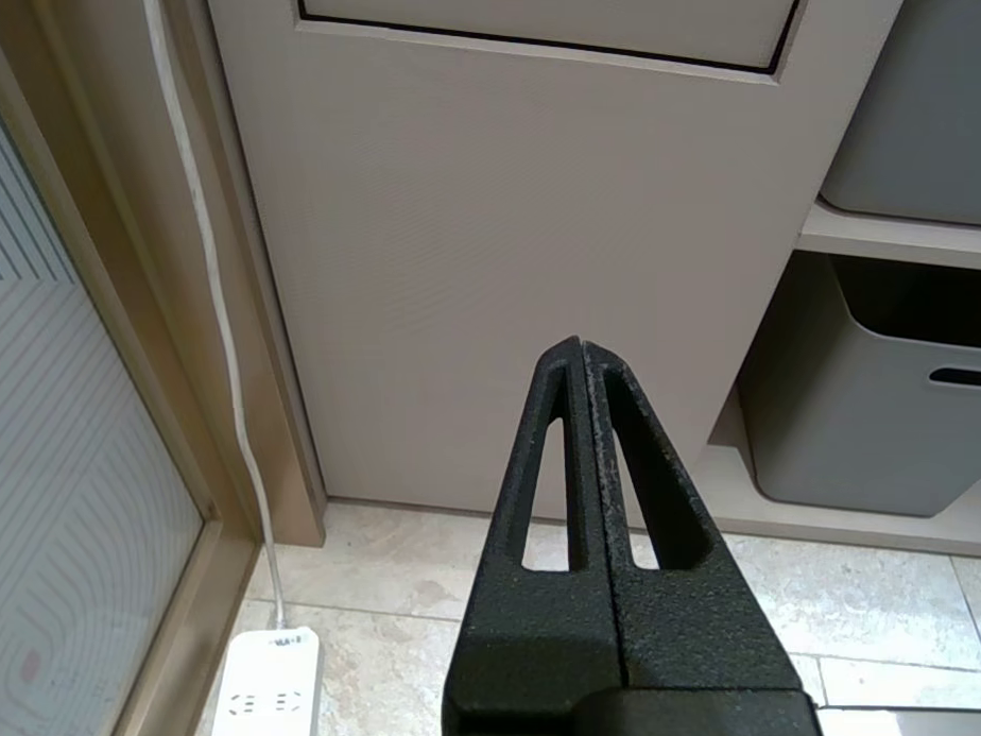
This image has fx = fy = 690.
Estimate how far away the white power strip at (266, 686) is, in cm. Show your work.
Actual span ≈ 9.7 cm
Edges: (221, 685), (317, 689)
Apparent span = √((317 - 221)² + (689 - 685)²) = 96 px
Distance = focal length × actual span / apparent span = 690 × 9.7 / 96 = 69.7 cm
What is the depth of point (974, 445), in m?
0.724
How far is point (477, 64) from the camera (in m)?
0.440
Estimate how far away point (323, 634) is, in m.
0.763
